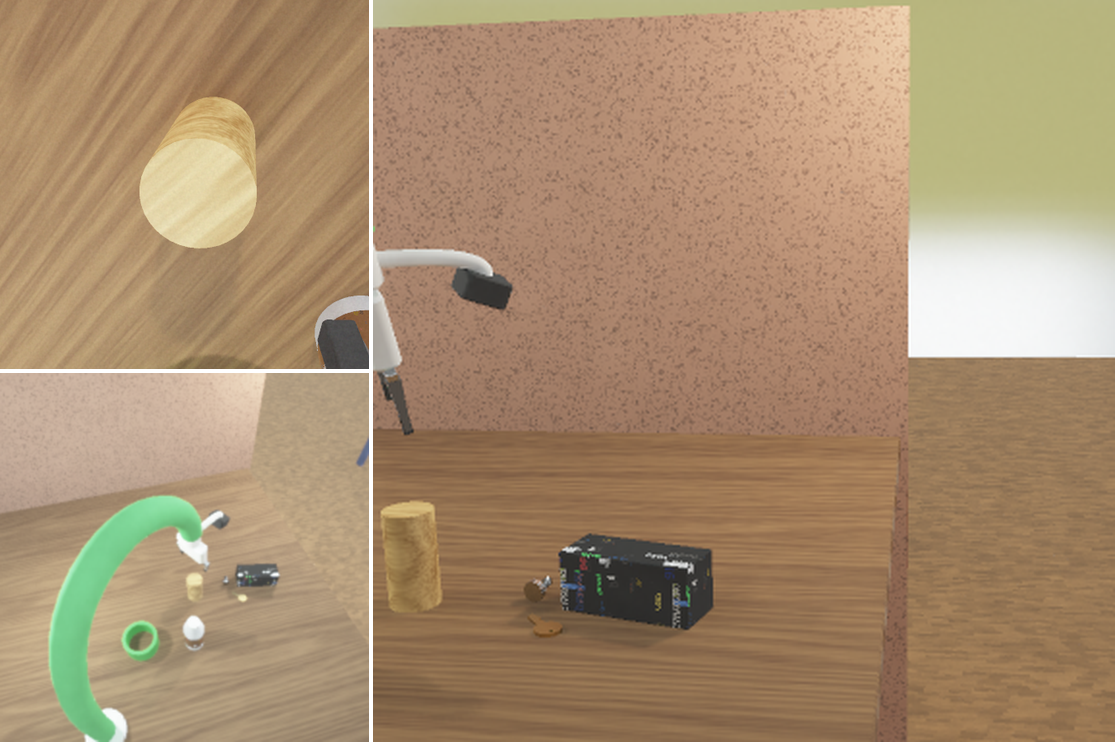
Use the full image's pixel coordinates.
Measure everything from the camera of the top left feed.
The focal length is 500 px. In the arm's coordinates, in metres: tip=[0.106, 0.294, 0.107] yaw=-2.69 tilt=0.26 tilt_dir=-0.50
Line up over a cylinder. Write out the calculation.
Cylinder: pixel (202, 176)
Spot straight below the gripper: (195, 194)
Offset right in the image ≈ 0.003 m
Offset up in the image ≈ 0.008 m
Image right, in the arm's axes = (cos(yaw), sin(yaw)) = (cos(-2.69), sin(-2.69)) = (-0.900, -0.436)
Image up, in the arm's axes = (-sin(yaw), cos(yaw)) = (0.436, -0.900)
Move = offset right * image right + offset up * image up = 0.003 * (-0.900, -0.436) + 0.008 * (0.436, -0.900) = (0.001, -0.009) m
Target = tip + move = (0.106, 0.294) + (0.001, -0.009) = (0.107, 0.285) m
Length of the move = sqrt(0.001^2 + (-0.009)^2) = 0.009 m
Lined up before the move (within 0.02 m)? 0.009 < 0.02, so yes
